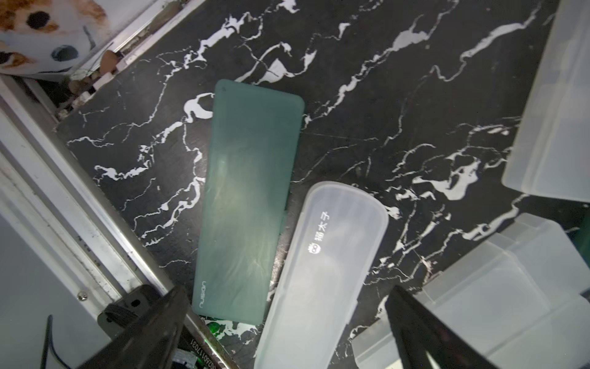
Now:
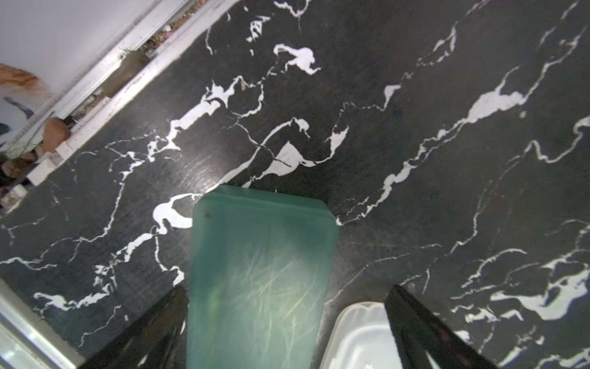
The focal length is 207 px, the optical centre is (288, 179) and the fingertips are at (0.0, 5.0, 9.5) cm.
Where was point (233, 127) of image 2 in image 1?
[242, 47]
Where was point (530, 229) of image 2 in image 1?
[436, 129]
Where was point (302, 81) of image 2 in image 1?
[287, 17]
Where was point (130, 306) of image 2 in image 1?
[162, 178]
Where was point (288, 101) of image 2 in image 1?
[278, 30]
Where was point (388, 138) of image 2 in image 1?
[342, 59]
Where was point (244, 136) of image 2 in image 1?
[248, 53]
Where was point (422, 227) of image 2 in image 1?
[365, 124]
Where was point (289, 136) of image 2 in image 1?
[277, 55]
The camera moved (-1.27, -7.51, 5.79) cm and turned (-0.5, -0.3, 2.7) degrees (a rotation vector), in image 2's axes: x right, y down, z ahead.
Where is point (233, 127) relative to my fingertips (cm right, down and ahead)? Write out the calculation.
In image 1: (242, 47)
Lens distortion: small, but non-square pixels can throw off triangulation
Depth ≈ 11.0 cm
Right of the camera ≈ -2.9 cm
Down from the camera ≈ -2.6 cm
From the fingertips = (right, down, depth) - fingertips = (-2.9, -2.6, 11.0) - (0.0, 5.0, 9.5) = (-2.9, -7.6, 1.5) cm
Would closing now pinch that exact spot? no
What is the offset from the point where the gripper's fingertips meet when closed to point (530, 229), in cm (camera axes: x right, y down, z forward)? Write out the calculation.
In image 1: (436, 129)
Lens distortion: small
Corrected for the turn = (436, 129) rotated by (0.5, 0.3, -2.7) degrees = (435, 120)
Disparity in y = 120 - 229 = -109 px
Pixels from centre = 120 - 179 = -59 px
Depth = (focal length * move down - pixels from centre * move ahead) / disparity = (207 * (-7.51) - (-59) * 5.79) / (-109) = (-1554.57 - (-341.61)) / (-109) = -1212.96 / (-109) = 11.1 cm
Right of the camera ≈ 13.1 cm
Down from the camera ≈ 2.5 cm
From the fingertips = (right, down, depth) - fingertips = (13.1, 2.5, 11.1) - (0.0, 5.0, 9.5) = (13.1, -2.5, 1.6) cm
Would closing now pinch that exact spot? no
